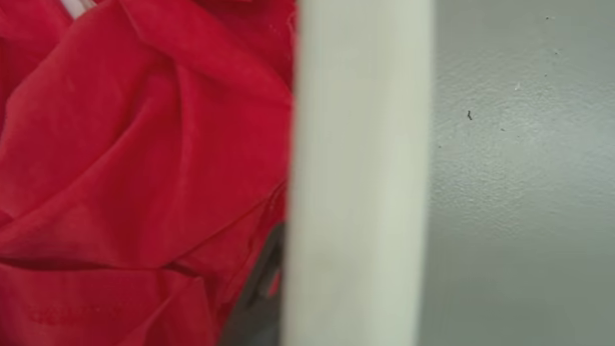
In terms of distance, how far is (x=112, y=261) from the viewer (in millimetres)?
163

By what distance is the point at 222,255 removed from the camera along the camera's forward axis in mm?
182

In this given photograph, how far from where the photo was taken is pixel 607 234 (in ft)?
0.589

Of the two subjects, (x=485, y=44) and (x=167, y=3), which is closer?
(x=167, y=3)

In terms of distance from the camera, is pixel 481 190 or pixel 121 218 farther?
pixel 481 190

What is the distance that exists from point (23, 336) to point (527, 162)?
0.198m

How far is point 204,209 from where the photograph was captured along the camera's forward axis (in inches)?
6.14

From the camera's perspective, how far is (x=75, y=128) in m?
0.146

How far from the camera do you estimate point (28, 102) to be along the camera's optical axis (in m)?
0.143

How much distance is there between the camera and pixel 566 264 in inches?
7.15

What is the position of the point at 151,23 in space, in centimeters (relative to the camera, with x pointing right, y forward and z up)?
(-4.4, 14.7, 4.2)

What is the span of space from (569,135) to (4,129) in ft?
0.626

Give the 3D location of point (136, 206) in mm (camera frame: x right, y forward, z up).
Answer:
(-52, 152, -10)

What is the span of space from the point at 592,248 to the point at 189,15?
16.5cm

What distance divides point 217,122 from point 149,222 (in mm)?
38

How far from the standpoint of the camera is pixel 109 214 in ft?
0.484

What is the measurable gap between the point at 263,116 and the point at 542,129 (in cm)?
10.7

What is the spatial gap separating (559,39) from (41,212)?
189 mm

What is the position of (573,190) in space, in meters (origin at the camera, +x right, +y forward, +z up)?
(0.102, 0.183, -0.007)

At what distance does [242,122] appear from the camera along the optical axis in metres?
0.159
